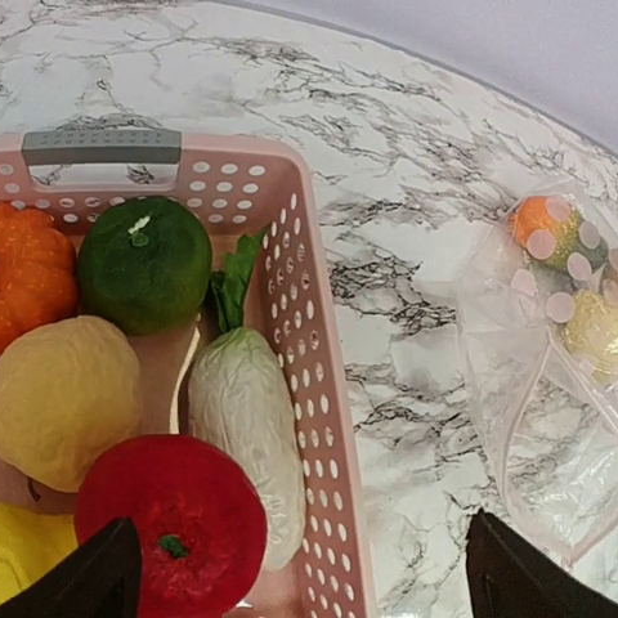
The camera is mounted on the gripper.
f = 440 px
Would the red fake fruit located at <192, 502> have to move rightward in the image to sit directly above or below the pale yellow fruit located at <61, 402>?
no
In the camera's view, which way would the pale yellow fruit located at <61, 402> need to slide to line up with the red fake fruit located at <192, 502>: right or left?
right
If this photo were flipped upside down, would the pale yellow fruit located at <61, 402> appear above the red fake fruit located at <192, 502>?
no
